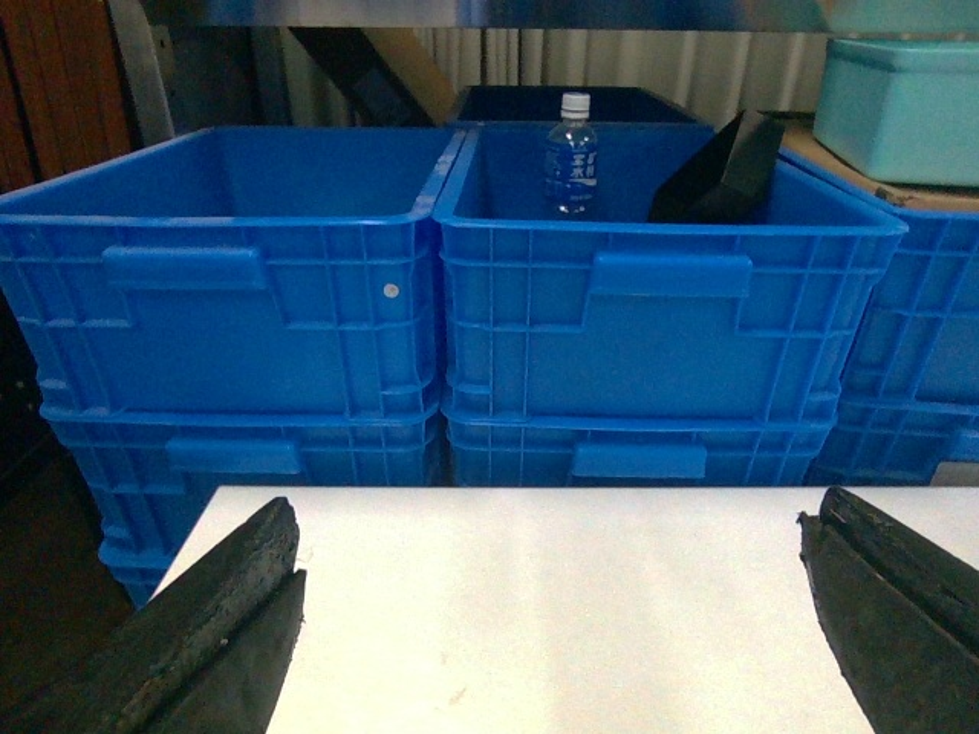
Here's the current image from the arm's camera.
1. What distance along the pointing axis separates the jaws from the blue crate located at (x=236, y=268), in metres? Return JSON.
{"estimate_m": 0.307}
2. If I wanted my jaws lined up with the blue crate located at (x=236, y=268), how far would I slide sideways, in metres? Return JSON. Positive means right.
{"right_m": -0.178}
